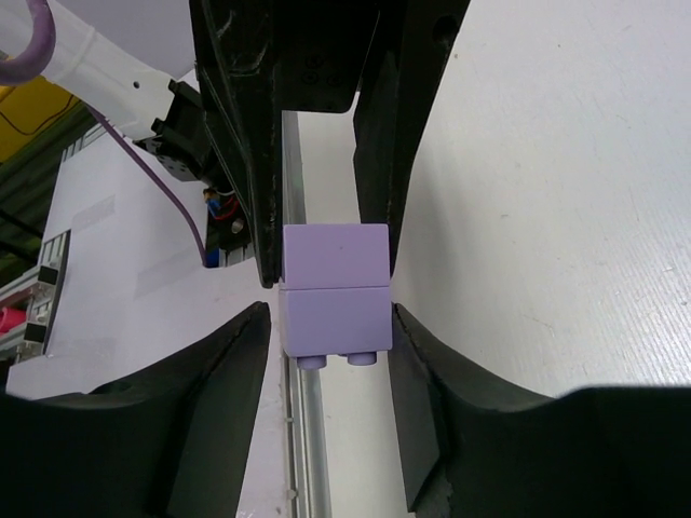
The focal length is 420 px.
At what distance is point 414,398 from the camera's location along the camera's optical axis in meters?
0.093

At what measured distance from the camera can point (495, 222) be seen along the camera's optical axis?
361 mm

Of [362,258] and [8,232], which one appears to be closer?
[362,258]

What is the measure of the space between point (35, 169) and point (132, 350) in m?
3.446

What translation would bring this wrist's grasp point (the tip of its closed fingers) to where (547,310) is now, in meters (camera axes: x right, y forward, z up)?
(0.158, 0.167, -0.017)

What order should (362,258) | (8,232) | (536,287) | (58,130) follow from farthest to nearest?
(58,130)
(8,232)
(536,287)
(362,258)

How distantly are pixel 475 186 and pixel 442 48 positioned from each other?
0.896ft

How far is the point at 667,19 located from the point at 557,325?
266 millimetres

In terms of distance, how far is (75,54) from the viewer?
0.358 metres

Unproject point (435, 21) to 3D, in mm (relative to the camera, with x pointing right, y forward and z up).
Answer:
(25, 119, 69)

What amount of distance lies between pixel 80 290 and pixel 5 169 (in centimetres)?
386.8

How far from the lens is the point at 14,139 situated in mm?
3353

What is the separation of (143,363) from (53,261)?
0.403m

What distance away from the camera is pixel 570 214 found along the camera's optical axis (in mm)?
330

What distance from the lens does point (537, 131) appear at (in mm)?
367

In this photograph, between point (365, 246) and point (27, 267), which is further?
point (27, 267)

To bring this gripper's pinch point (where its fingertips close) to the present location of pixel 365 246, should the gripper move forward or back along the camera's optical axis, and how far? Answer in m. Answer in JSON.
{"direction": "back", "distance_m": 0.021}

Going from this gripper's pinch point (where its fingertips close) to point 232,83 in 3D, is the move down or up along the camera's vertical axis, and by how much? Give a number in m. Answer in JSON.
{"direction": "up", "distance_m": 0.066}

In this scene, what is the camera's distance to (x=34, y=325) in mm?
723

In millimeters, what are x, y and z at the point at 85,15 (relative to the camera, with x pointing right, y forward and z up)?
(-398, 639, 382)

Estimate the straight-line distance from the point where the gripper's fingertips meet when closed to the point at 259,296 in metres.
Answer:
0.339

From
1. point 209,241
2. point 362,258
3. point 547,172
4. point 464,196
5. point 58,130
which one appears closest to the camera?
point 362,258

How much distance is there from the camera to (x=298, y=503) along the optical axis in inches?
14.68

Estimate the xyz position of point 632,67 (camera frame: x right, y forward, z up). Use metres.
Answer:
(0.234, 0.341, 0.162)

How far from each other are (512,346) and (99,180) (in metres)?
0.807

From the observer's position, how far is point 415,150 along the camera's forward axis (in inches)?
5.23
